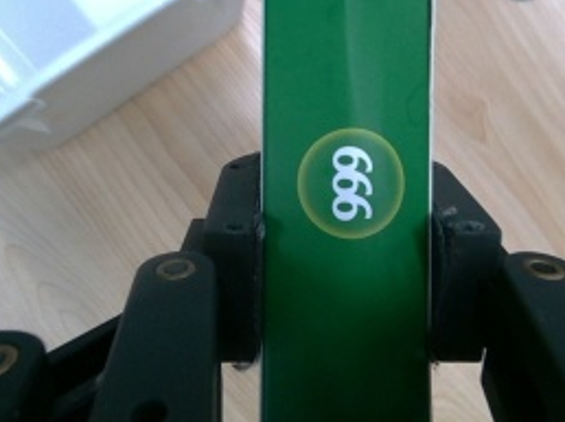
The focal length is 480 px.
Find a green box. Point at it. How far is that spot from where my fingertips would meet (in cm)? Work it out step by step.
Where the fingertips would meet: at (329, 204), depth: about 11.2 cm
Green box: at (347, 195), depth: about 8.3 cm
Ahead = object depth - fingertip depth = 8.3 - 11.2 = -2.9 cm
Right of the fingertips: about 0.1 cm
Down from the fingertips: about -0.4 cm
Distance = sqrt(ahead^2 + right^2 + down^2) = sqrt((-2.9)^2 + 0.1^2 + (-0.4)^2) = 2.9 cm
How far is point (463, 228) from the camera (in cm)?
7.7
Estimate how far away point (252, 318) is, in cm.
8.0
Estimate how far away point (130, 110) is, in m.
0.298
